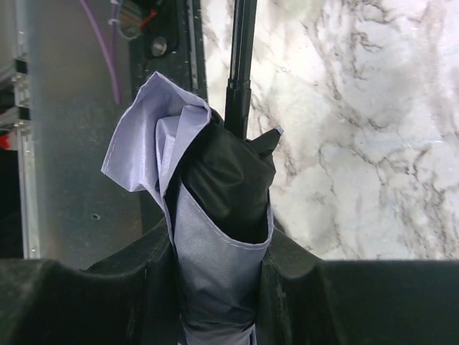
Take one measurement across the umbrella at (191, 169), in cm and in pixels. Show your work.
Real span ~ 5.7 cm
Edge pixels: (104, 163), (273, 176)
Apparent span = sqrt((273 - 104)**2 + (176 - 163)**2) = 169 px
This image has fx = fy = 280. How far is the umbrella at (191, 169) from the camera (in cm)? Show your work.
Distance from the camera = focal length * real span / apparent span = 280 * 5.7 / 169 = 9.4 cm
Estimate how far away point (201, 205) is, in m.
0.09
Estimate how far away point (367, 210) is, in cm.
28.6
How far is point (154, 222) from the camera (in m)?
0.45
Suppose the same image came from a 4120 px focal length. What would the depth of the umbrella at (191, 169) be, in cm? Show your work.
Distance from the camera = focal length * real span / apparent span = 4120 * 5.7 / 169 = 139.0 cm
